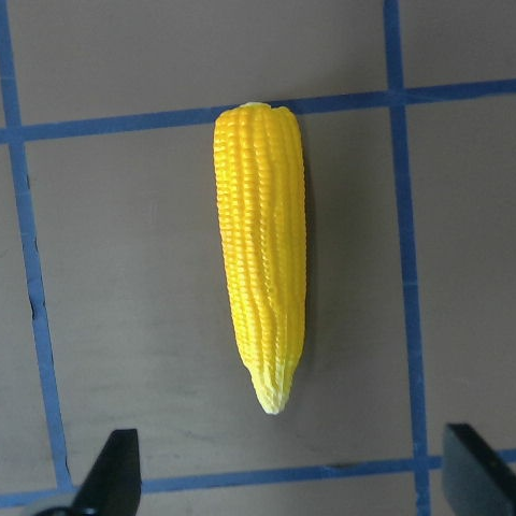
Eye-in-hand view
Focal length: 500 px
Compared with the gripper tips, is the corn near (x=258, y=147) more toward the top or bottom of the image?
top
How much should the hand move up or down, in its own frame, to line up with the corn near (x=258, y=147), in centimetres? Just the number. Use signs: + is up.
10.6
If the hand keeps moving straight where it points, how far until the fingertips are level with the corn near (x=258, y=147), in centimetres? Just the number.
11.6
